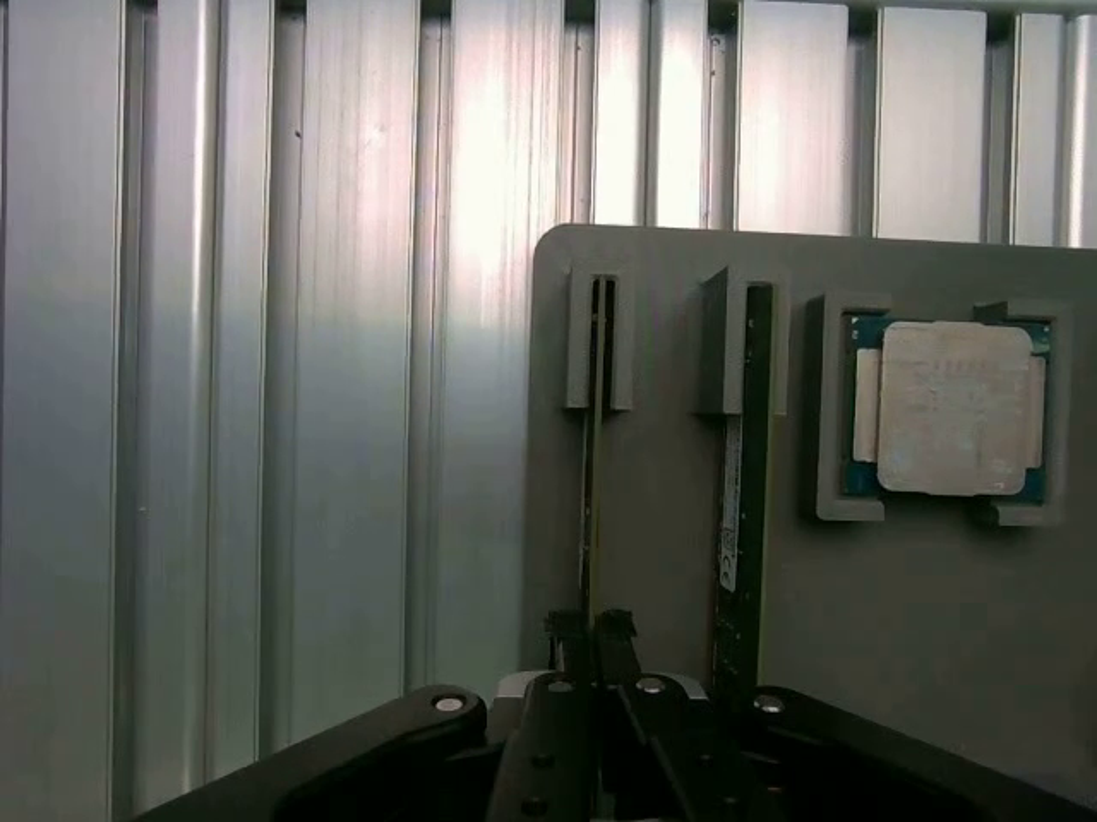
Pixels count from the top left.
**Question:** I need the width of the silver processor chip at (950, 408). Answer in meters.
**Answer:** ~0.040 m

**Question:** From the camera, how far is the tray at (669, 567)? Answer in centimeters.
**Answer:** ~17.8 cm

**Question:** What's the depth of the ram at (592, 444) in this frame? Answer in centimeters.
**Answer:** ~16.4 cm

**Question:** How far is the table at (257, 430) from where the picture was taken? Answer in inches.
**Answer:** ~7.2 in

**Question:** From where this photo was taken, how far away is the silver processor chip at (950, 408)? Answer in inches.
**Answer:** ~6.6 in

